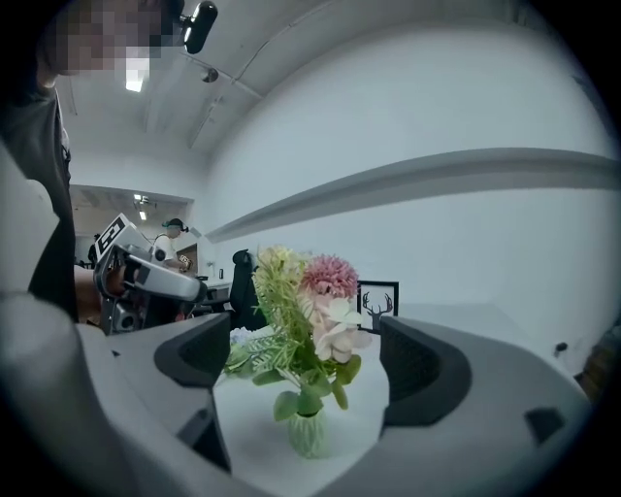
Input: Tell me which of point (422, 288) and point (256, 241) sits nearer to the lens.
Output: Point (422, 288) is in front.
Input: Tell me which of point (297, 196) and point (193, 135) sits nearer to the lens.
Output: Point (297, 196) is in front.
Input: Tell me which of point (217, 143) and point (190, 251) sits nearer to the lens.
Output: Point (217, 143) is in front.
